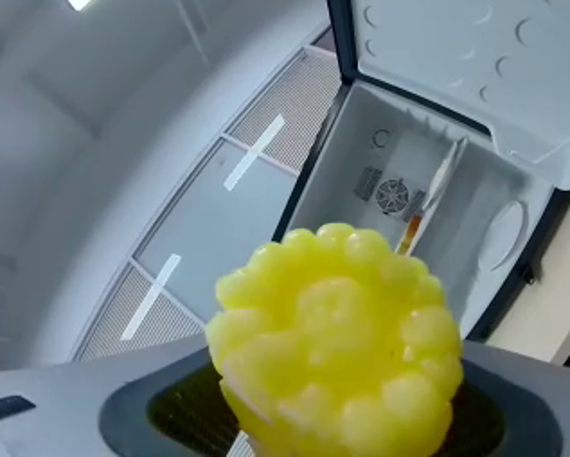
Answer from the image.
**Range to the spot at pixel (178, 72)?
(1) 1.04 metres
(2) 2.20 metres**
2

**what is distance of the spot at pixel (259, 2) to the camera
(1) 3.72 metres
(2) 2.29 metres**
2

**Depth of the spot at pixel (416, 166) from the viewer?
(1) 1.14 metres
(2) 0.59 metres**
2

